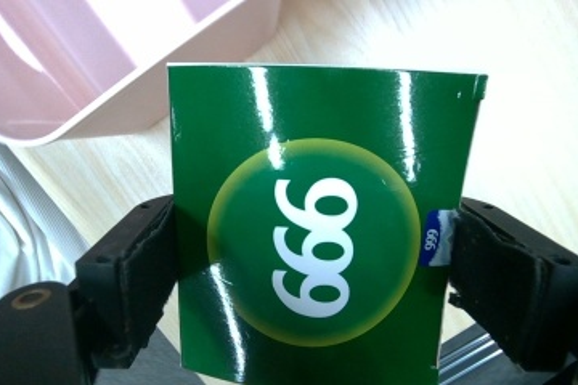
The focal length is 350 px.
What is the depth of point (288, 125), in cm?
8.0
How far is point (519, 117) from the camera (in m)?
0.279
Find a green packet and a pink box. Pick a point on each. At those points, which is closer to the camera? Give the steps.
Green packet: at (320, 149), depth ≈ 8.1 cm
Pink box: at (53, 64), depth ≈ 25.6 cm
Depths: 8.1 < 25.6
Closer to the camera: green packet
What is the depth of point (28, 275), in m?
0.338
